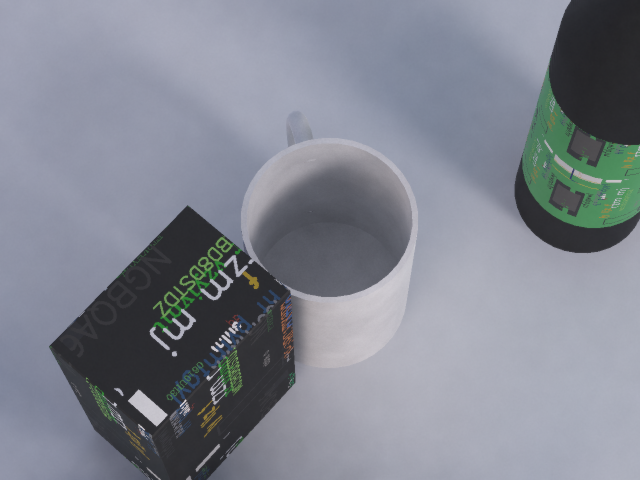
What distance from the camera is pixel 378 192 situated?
0.839m

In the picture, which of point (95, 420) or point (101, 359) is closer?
point (101, 359)

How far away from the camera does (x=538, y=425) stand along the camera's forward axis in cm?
86.6

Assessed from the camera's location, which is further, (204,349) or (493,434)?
(493,434)

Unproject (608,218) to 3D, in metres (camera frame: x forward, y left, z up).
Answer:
(0.853, -0.157, 0.012)

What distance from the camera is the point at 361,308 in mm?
790

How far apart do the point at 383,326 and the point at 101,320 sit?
7.12 inches

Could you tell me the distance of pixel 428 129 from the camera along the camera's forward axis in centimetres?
93.1

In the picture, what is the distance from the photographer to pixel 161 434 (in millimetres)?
712

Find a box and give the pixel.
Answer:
(181,352)

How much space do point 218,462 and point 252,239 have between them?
0.404 ft

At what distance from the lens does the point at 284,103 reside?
3.074 feet

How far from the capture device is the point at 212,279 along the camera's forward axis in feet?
2.396

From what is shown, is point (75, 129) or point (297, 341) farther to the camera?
point (75, 129)

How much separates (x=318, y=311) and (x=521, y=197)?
0.171m

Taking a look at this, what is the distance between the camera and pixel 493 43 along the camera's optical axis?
3.121 feet

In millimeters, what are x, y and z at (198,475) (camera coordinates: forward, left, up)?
(831, 64, -125)

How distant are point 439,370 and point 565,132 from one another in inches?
6.63
